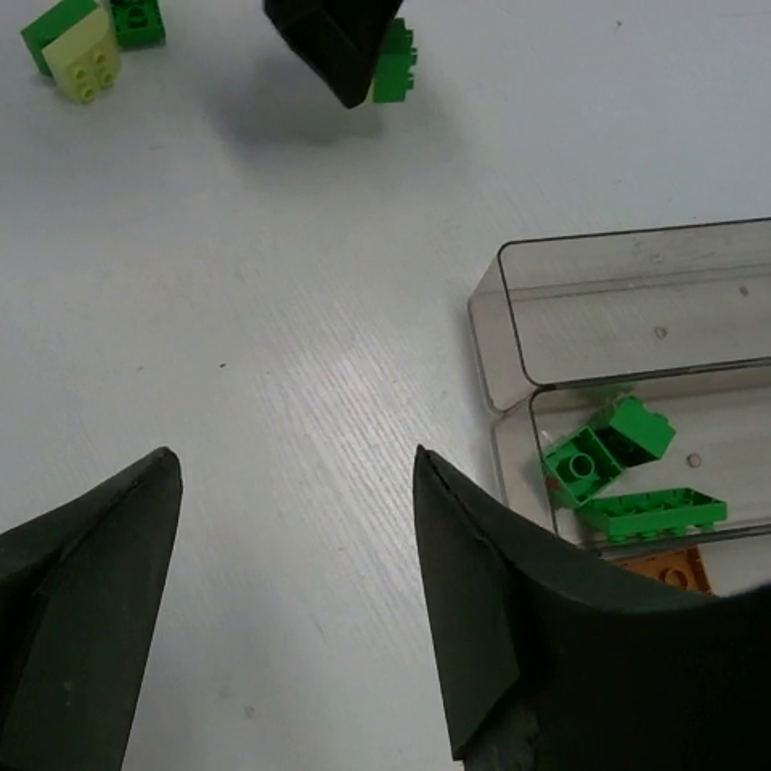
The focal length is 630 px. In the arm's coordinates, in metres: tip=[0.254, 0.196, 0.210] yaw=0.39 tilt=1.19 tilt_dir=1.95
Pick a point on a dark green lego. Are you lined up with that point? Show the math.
Dark green lego: pixel (636, 434)
Spot straight below the gripper: (294, 536)
Gap right in the image ≈ 0.175 m
Gap up in the image ≈ 0.050 m
Image right, in the arm's axes = (cos(yaw), sin(yaw)) = (cos(0.39), sin(0.39)) = (0.925, 0.380)
Image up, in the arm's axes = (-sin(yaw), cos(yaw)) = (-0.380, 0.925)
Move = gap right · image right + gap up · image up = 0.175 · (0.925, 0.380) + 0.050 · (-0.380, 0.925) = (0.143, 0.113) m
Goal = tip + move = (0.254, 0.196) + (0.143, 0.113) = (0.397, 0.309) m
Distance to move = √(0.143² + 0.113²) = 0.182 m
Lined up (within 0.02 m)? 0.182 ≥ 0.02, so no
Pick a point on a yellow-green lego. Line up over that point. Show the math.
Yellow-green lego: pixel (84, 57)
Spot straight below the gripper: (294, 536)
Gap right in the image ≈ -0.133 m
Gap up in the image ≈ 0.275 m
Image right, in the arm's axes = (cos(yaw), sin(yaw)) = (cos(0.39), sin(0.39)) = (0.925, 0.380)
Image up, in the arm's axes = (-sin(yaw), cos(yaw)) = (-0.380, 0.925)
Move = gap right · image right + gap up · image up = -0.133 · (0.925, 0.380) + 0.275 · (-0.380, 0.925) = (-0.228, 0.204) m
Goal = tip + move = (0.254, 0.196) + (-0.228, 0.204) = (0.026, 0.400) m
Distance to move = √((-0.228)² + 0.204²) = 0.306 m
Lined up before the move (within 0.02 m)? 0.306 ≥ 0.02, so no
